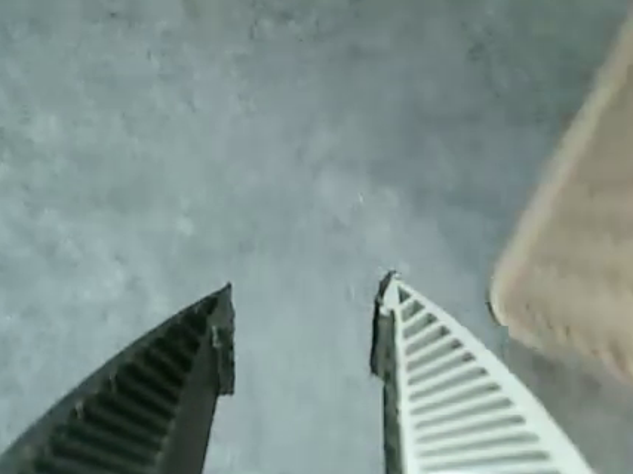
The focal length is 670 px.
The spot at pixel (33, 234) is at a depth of 0.25m.
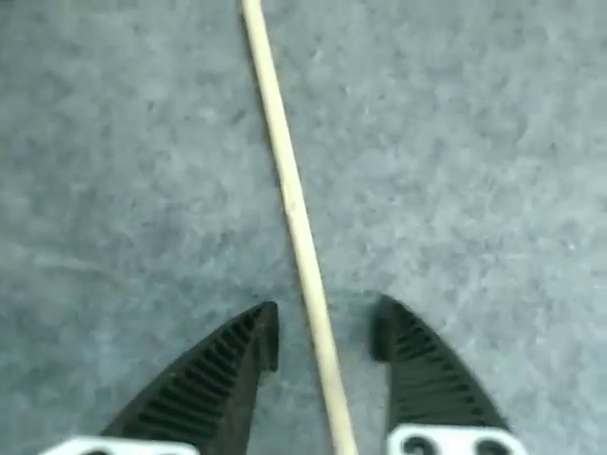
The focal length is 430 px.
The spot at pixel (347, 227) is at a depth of 0.14m.
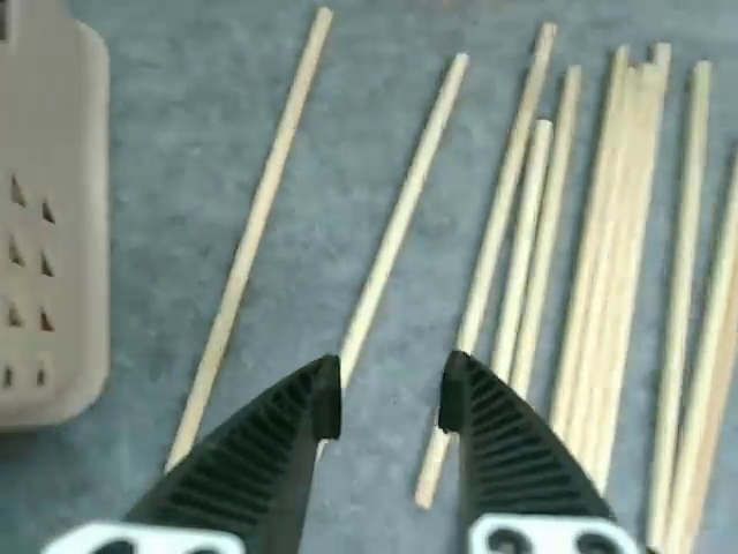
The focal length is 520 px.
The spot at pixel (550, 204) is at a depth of 0.21m.
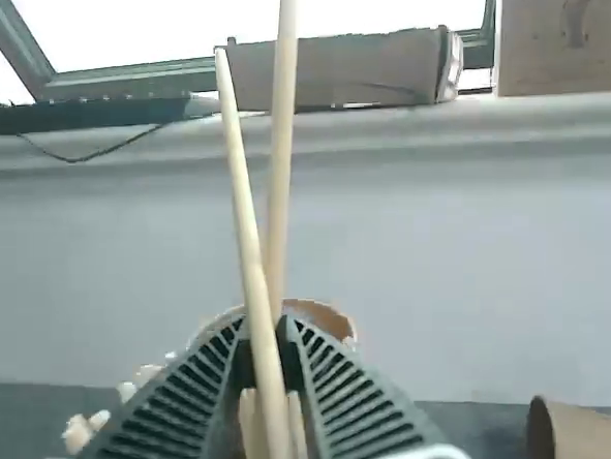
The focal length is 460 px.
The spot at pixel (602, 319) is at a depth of 0.39m.
